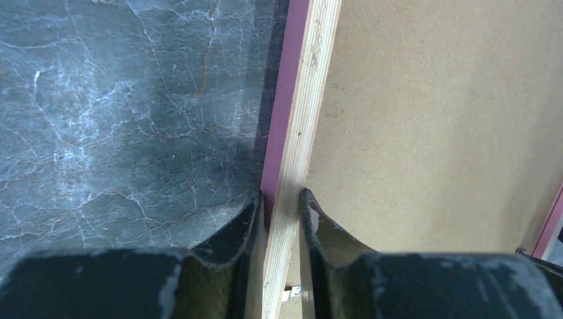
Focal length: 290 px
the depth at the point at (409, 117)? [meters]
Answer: 0.177m.
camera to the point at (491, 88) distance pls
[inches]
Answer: 8.0in.
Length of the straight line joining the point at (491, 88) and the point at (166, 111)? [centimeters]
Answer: 21.5cm.
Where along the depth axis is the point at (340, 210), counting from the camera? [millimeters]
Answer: 176mm.
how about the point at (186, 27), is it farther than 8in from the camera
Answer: No.
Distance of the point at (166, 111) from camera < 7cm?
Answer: No.
